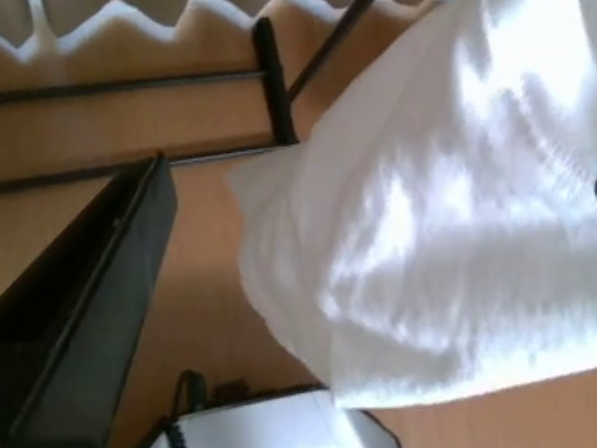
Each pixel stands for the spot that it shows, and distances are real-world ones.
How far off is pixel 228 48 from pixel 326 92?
0.225m

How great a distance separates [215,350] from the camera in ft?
3.453

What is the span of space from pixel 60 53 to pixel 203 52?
0.263 m

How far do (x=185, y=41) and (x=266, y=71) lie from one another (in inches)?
6.73

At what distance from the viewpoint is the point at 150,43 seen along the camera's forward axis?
1126 mm

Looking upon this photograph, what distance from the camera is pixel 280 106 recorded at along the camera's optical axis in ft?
3.775

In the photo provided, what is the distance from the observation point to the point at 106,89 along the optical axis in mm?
1086

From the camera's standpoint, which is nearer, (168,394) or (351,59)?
(168,394)

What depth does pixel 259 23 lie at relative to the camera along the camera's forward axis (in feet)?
3.840

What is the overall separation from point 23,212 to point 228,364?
1.446 ft

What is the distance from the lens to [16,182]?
3.342ft

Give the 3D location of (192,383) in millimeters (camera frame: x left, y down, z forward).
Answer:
(149, 228, 841)

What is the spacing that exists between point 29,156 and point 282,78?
493 millimetres

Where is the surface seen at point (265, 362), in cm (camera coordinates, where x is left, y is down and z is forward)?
(6.0, 25.5, 107.2)

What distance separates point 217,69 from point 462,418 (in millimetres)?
875

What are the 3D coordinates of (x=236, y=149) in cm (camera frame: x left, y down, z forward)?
(12.0, -14.9, 113.3)

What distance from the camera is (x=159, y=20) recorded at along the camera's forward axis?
1.082 meters

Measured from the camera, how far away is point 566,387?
1.252 m

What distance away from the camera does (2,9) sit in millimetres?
937
